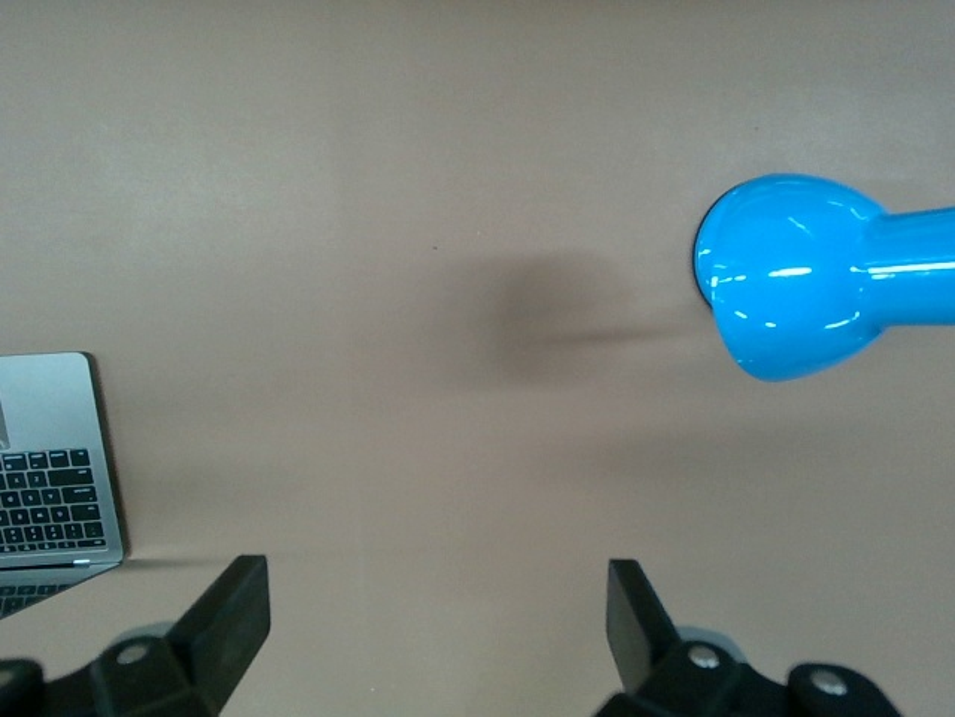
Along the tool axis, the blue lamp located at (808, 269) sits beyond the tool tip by 13.9 centimeters.
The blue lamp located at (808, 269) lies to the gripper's right.
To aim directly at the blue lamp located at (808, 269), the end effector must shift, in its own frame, up.
